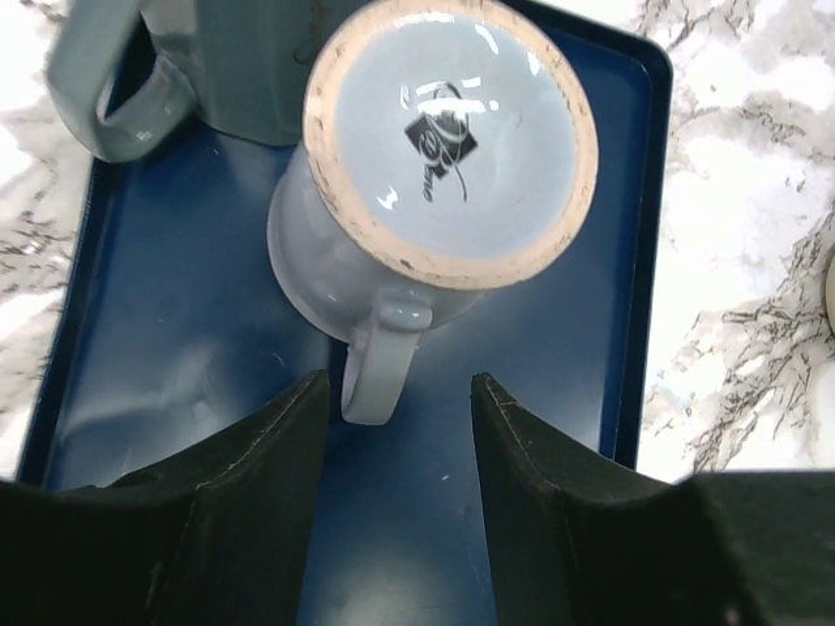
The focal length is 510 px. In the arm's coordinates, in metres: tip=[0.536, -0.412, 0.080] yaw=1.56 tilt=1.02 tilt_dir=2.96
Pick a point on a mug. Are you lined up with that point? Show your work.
Mug: at (436, 183)
Spot straight below the gripper: (399, 383)
Gap right in the image ≈ -0.002 m
Gap up in the image ≈ 0.042 m
Image right, in the arm's axes = (cos(yaw), sin(yaw)) = (cos(1.56), sin(1.56)) = (0.011, 1.000)
Image up, in the arm's axes = (-sin(yaw), cos(yaw)) = (-1.000, 0.011)
Move = gap right * image right + gap up * image up = -0.002 * (0.011, 1.000) + 0.042 * (-1.000, 0.011) = (-0.042, -0.002) m
Target = tip + move = (0.536, -0.412) + (-0.042, -0.002) = (0.494, -0.414) m
Length of the move = sqrt((-0.042)^2 + (-0.002)^2) = 0.042 m
Lined up (within 0.02 m)? 0.042 >= 0.02, so no
